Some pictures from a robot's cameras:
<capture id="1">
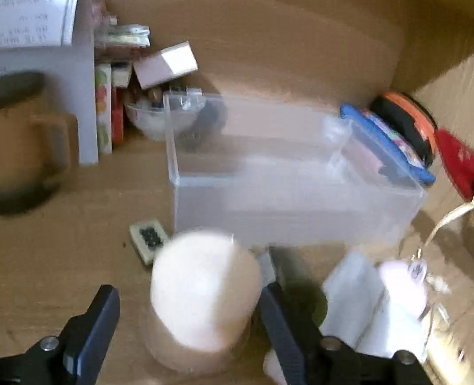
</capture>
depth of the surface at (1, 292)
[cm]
13.1 cm
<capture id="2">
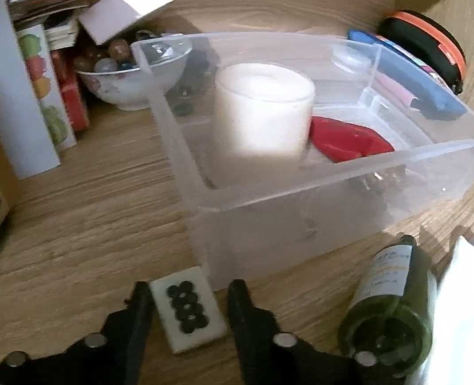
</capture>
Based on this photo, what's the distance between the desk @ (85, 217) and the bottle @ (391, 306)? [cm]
16.3 cm
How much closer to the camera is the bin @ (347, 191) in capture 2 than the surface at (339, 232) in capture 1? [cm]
15.2 cm
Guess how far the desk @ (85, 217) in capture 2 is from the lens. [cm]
14.6 cm
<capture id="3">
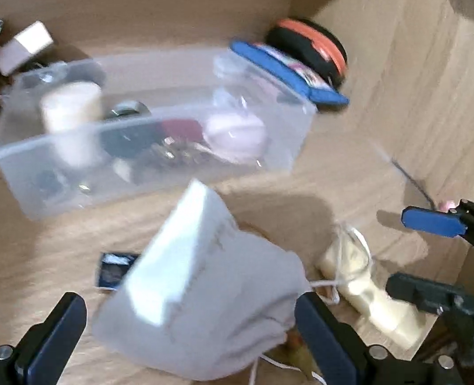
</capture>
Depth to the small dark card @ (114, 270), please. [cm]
15.2 cm
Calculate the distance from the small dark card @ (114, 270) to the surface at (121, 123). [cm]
9.3 cm
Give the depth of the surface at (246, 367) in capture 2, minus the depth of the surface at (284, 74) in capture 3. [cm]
-30.2 cm
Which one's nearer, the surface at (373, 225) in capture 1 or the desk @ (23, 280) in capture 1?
the desk @ (23, 280) in capture 1
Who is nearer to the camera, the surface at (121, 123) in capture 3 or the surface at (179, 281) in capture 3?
the surface at (179, 281) in capture 3
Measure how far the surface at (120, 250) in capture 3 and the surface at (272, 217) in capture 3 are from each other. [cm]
12.6 cm
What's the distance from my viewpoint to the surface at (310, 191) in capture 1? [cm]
19.4 cm
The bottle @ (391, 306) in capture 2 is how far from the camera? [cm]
7.9 cm
